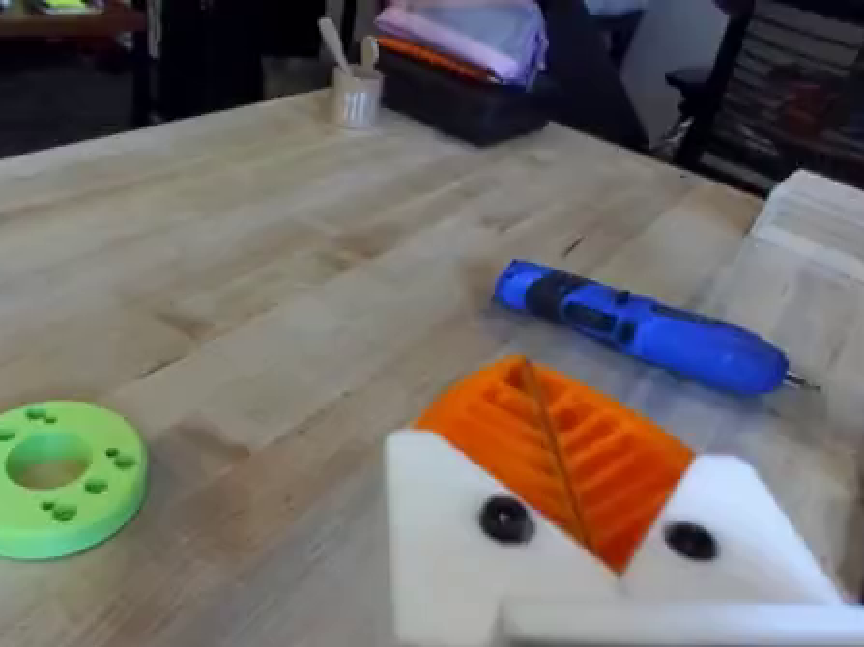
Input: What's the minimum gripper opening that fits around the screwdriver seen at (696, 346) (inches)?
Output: Just about 1.7 inches.
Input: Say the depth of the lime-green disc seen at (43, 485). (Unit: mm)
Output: Looks like 352 millimeters.
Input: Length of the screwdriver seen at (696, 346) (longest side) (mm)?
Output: 259 millimeters end to end.
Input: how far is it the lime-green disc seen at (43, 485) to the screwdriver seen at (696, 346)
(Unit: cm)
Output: Around 42.7 centimeters, point to point.
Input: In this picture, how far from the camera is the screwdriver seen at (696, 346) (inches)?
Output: The camera is 19.4 inches from the screwdriver seen at (696, 346).
